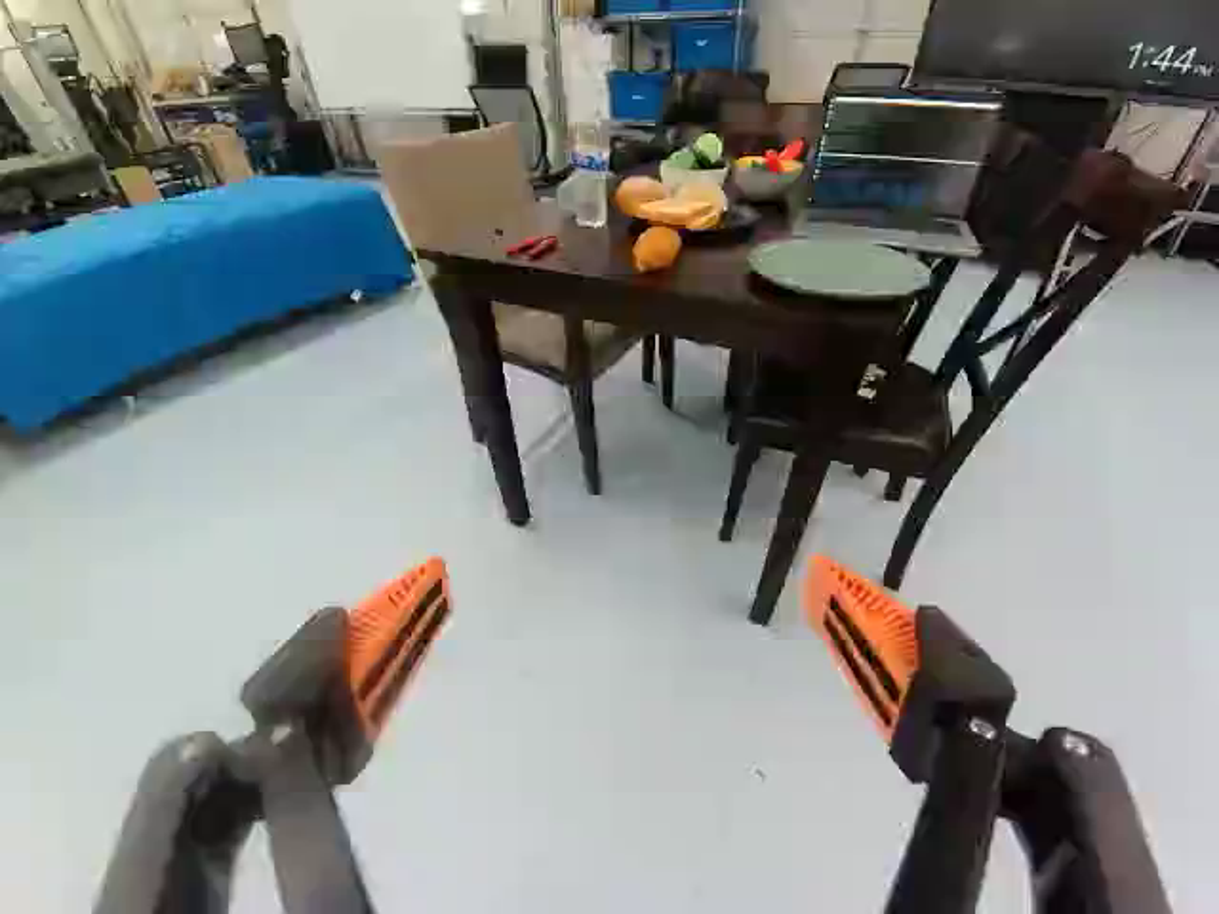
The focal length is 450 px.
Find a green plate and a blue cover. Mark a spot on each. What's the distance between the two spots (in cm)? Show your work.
Green plate: at (839, 267), depth ≈ 66.6 cm
Blue cover: at (189, 286), depth ≈ 166.1 cm
Difference across the image ≈ 200.2 cm
Depth difference = 166.1 − 66.6 = 99.5 cm
Straight-line distance = √(difference across the image² + depth difference²) = √(200.2² + 99.5²) = 223.6 cm
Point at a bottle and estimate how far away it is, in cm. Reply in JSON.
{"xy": [591, 178], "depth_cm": 82.1}
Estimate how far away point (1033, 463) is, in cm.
134.1
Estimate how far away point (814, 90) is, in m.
3.482
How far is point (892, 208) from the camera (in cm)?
87.5
